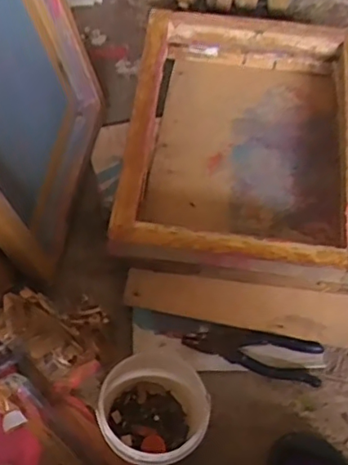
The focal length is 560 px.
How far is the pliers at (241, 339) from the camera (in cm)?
79.9
